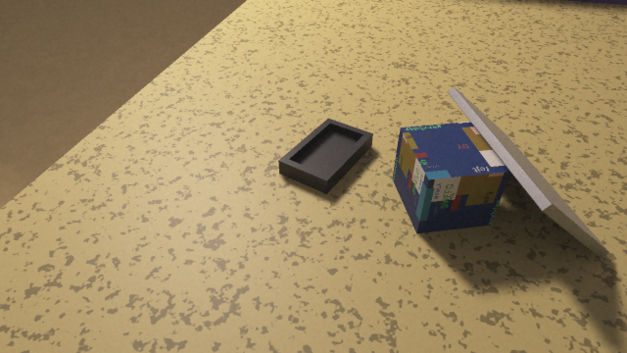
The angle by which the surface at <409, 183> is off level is 90°.
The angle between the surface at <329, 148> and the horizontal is 0°.
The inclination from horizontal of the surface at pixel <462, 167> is 0°.
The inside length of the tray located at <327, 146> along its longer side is 6.6 cm.
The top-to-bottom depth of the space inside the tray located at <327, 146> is 0.8 cm.
